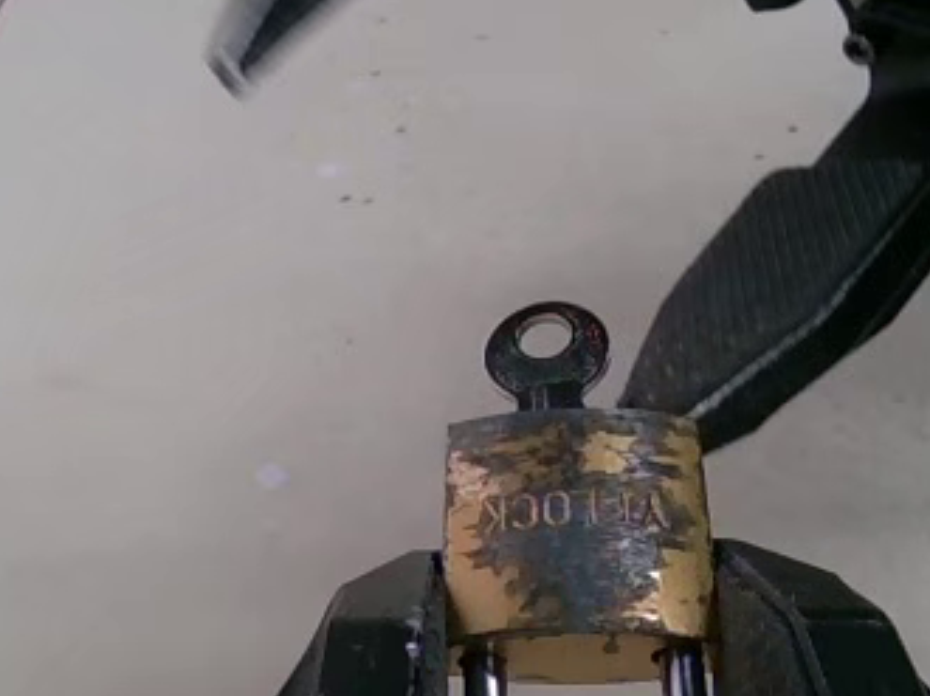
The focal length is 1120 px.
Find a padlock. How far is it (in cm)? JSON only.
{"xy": [579, 562], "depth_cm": 9.3}
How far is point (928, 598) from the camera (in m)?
0.174
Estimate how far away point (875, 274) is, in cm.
12.2
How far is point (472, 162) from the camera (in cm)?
24.8
